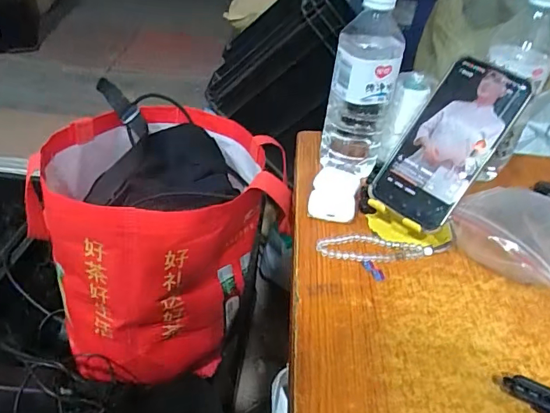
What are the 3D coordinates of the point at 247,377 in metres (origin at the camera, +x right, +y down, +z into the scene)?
(-0.058, 0.364, 0.994)

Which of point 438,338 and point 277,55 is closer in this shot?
point 438,338

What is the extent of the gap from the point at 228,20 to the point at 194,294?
1743mm

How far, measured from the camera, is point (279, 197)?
605 millimetres

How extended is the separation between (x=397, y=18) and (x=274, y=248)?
4.736 ft

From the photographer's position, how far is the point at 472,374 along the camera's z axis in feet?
1.170

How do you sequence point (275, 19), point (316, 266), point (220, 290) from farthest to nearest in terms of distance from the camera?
point (275, 19), point (220, 290), point (316, 266)

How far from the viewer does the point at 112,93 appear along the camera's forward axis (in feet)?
2.293

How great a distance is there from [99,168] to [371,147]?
1.387 ft

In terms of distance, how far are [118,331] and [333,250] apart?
1.047 feet

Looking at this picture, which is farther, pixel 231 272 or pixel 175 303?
pixel 231 272

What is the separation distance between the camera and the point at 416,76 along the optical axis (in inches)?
21.80

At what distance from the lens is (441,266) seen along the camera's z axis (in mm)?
455

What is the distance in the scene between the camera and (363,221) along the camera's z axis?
0.503m

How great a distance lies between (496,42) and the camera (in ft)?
1.760

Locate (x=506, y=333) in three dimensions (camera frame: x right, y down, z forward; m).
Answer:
(0.196, 0.108, 0.394)

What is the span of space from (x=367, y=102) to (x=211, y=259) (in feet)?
0.907

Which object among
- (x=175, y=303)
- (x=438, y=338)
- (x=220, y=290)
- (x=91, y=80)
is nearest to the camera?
(x=438, y=338)

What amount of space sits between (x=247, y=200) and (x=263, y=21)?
69.1 centimetres

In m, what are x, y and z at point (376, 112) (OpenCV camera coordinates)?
(0.118, -0.109, 0.541)

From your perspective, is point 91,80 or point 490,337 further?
point 91,80

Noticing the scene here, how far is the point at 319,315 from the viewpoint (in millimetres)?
391

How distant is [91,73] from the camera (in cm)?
219.1
